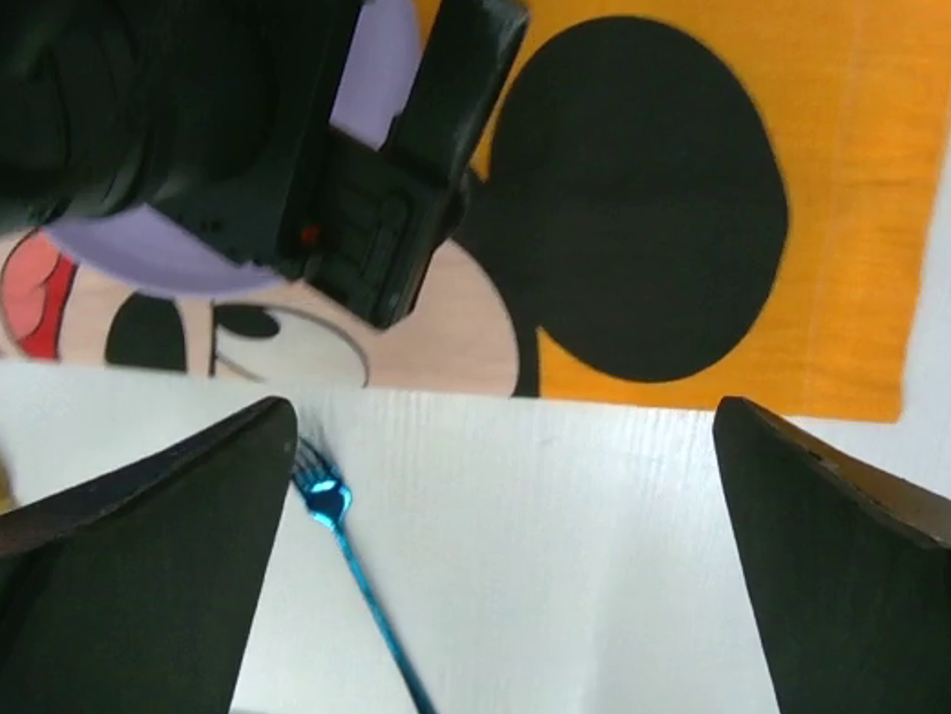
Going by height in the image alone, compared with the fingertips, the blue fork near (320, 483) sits lower.
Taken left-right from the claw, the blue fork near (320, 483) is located 0.10m to the left.
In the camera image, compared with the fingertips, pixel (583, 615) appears lower.
